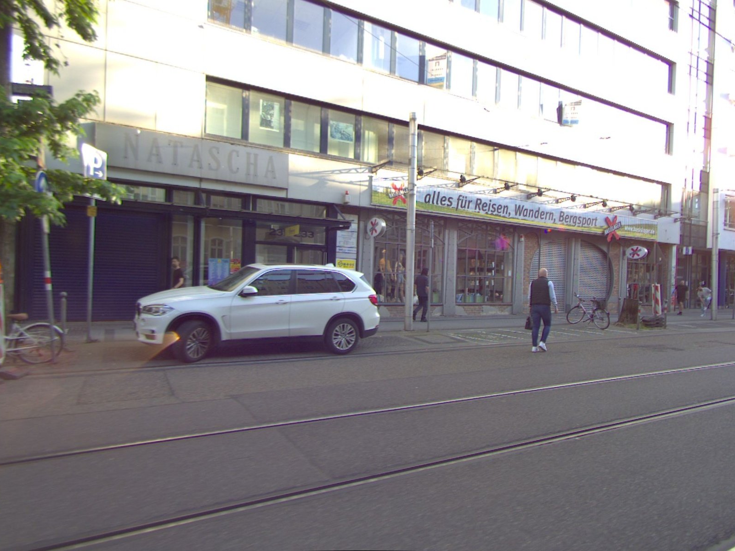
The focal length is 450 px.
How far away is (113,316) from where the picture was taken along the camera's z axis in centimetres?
1195

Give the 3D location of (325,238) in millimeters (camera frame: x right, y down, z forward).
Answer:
(-1402, -1167, 14822)

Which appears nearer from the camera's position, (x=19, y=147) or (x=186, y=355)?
(x=19, y=147)

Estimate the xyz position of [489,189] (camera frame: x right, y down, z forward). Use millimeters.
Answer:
(4812, -3254, 17826)

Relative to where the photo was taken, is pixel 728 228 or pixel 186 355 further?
pixel 728 228

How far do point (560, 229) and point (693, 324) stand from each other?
640 cm

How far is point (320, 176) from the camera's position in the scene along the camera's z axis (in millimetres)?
14258

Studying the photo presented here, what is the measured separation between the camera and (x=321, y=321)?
29.6 ft

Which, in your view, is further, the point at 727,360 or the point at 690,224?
the point at 690,224

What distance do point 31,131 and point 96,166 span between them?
8.51 ft

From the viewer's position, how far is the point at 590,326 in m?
14.5

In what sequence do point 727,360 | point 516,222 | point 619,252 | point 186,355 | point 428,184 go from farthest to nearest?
point 619,252, point 516,222, point 428,184, point 727,360, point 186,355

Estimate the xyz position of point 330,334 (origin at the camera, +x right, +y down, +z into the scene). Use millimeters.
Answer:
(-761, 1140, 9135)

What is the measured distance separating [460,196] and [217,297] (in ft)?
37.3

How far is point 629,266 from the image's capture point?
23.7 metres

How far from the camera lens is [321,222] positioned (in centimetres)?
1421

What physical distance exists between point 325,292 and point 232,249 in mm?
6987

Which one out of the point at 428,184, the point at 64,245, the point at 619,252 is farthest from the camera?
the point at 619,252

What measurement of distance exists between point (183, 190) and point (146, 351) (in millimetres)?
6140

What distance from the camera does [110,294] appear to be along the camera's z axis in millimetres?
11945

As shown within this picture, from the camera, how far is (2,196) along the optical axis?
627 centimetres

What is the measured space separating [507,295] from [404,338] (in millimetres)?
10076

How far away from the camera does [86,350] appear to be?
310 inches
